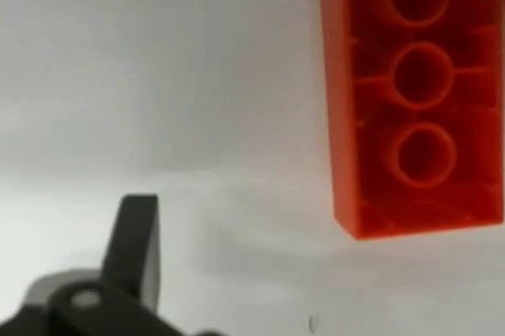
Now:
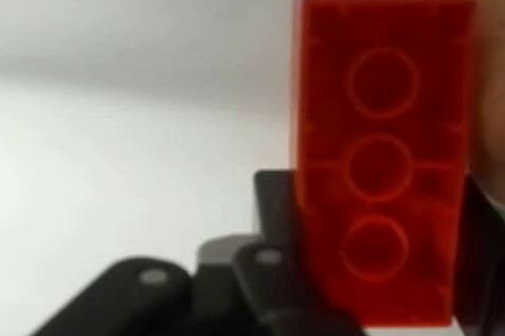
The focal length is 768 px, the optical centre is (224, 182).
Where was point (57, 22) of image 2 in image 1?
[75, 3]
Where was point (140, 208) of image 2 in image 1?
[206, 204]
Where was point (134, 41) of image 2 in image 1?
[166, 8]
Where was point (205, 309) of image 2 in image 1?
on the gripper
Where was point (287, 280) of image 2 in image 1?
on the gripper
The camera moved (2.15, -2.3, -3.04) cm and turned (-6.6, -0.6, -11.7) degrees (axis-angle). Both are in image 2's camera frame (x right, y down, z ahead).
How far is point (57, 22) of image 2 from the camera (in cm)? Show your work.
Same point in image 1: (75, 3)
Lens distortion: small
Without the rotation = (75, 3) rotated by (6.6, 0.6, 11.7) degrees = (128, -119)
Shift in y = -119 − 22 = -141 px
Pixels from centre = -119 − 182 = -301 px
Depth = (focal length × move down − pixels from centre × move ahead) ÷ shift = (768 × (-2.3) − (-301) × (-3.04)) ÷ (-141) = (-1766.4 − 915.04) ÷ (-141) = -2681.44 ÷ (-141) = 19.0 cm
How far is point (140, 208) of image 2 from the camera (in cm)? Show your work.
Same point in image 1: (206, 204)
Lens distortion: small
Without the rotation = (206, 204) rotated by (6.6, 0.6, 11.7) degrees = (219, 113)
Shift in y = 113 − 208 = -95 px
Pixels from centre = 113 − 182 = -69 px
Depth = (focal length × move down − pixels from centre × move ahead) ÷ shift = (768 × (-2.3) − (-69) × (-3.04)) ÷ (-95) = (-1766.4 − 209.76) ÷ (-95) = -1976.16 ÷ (-95) = 20.8 cm
